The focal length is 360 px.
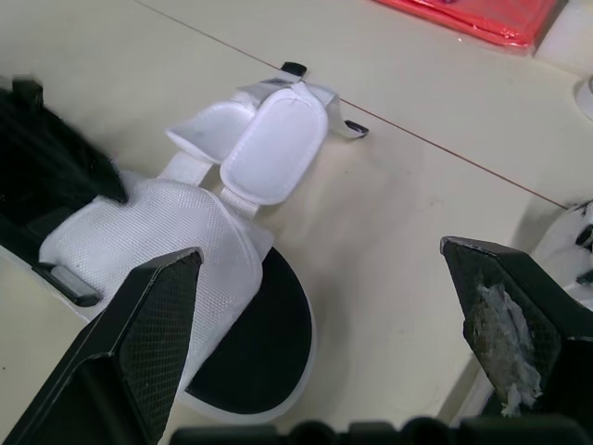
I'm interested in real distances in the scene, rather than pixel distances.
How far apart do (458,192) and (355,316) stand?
0.135m

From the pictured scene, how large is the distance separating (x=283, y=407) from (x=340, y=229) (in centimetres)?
12.2

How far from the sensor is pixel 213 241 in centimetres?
17.6

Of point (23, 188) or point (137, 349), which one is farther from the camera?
point (23, 188)

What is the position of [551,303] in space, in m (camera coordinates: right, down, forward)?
(0.045, 0.014, 0.063)

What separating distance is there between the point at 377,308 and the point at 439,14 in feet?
1.263

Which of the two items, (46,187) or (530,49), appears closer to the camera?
(46,187)

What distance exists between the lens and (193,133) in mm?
227

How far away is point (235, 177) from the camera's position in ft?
0.670

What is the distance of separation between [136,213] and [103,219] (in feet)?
0.050

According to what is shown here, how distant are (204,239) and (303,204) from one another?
104 mm

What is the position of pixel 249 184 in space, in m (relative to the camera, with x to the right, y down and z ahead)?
(-0.027, -0.024, 0.203)

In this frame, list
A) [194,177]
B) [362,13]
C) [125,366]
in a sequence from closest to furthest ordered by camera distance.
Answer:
[125,366], [194,177], [362,13]

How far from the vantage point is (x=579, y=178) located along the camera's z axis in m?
0.296

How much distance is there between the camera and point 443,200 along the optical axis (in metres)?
0.273

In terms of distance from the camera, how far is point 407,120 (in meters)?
0.322

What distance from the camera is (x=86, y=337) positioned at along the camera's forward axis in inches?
2.43

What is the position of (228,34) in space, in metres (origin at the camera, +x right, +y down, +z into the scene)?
(-0.075, -0.204, 0.380)

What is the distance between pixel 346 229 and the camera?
254mm

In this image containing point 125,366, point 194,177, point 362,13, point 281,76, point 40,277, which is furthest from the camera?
point 362,13

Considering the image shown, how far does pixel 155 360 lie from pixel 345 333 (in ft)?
0.511

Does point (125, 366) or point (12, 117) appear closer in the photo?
point (125, 366)

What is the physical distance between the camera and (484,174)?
0.955 ft
